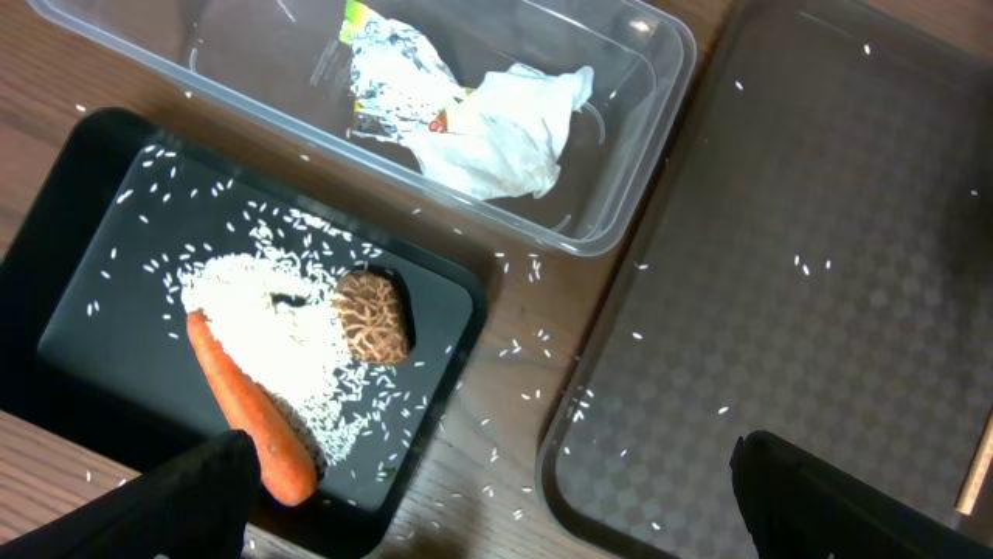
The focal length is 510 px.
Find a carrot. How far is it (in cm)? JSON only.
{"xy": [253, 416], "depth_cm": 31.0}
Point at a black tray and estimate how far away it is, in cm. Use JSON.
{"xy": [104, 382], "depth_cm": 32.9}
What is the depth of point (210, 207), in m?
0.336
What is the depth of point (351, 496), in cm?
33.1
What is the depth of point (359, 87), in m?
0.327
